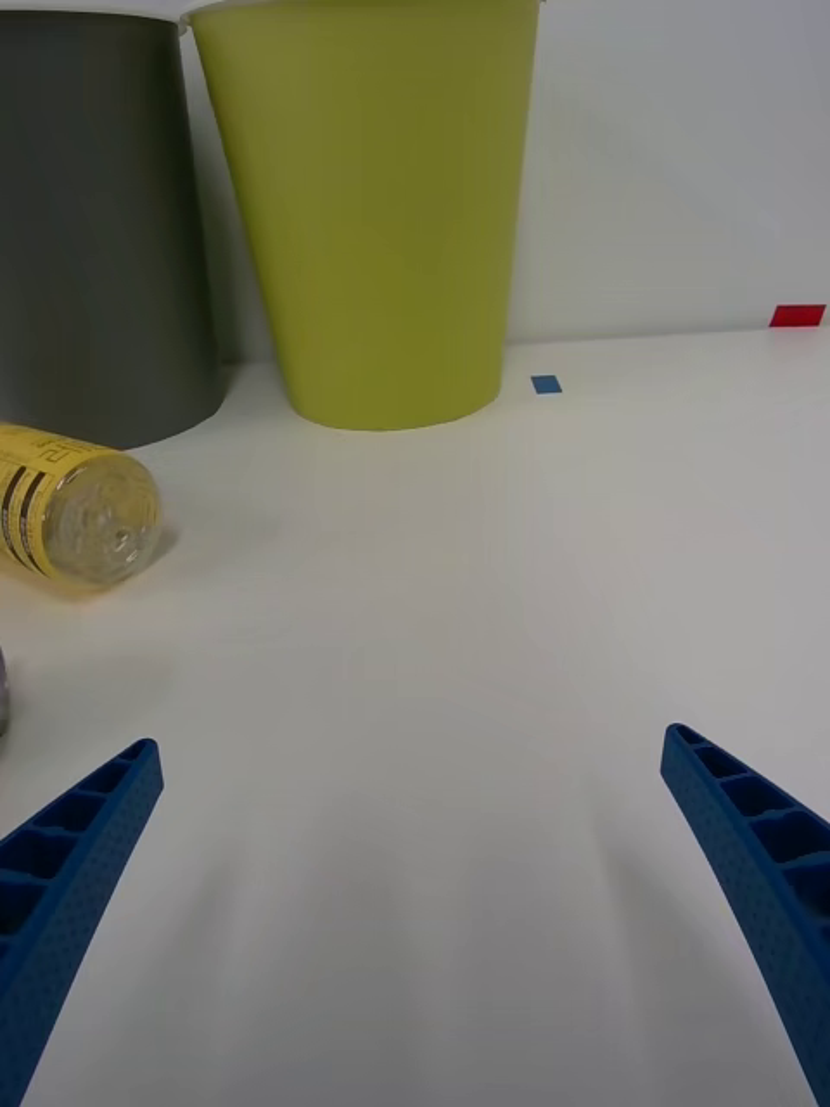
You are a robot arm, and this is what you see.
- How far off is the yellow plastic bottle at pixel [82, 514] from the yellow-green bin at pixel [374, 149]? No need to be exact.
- 9 in
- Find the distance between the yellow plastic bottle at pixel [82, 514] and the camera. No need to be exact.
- 11 in
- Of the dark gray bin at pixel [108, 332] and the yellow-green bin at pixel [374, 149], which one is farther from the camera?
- the dark gray bin
